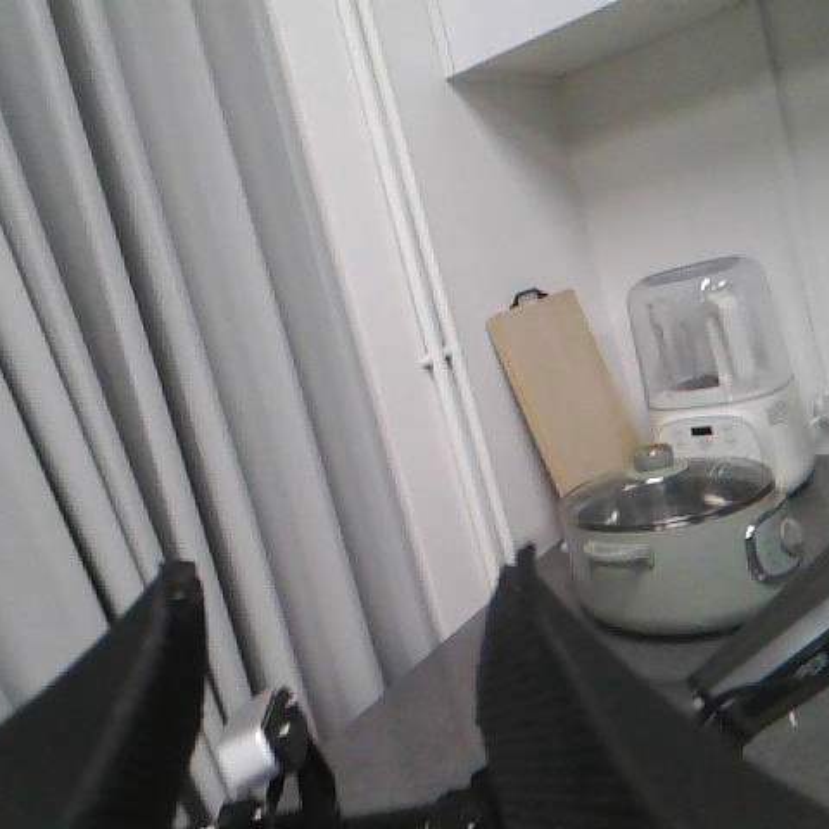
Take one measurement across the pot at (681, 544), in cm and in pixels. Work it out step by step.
Real span ≈ 19.6 cm
Edge pixels: (682, 460), (682, 632)
Apparent span = 632 - 460 = 172 px
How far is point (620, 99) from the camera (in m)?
1.441
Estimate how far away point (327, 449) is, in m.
1.011
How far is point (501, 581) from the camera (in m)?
0.107
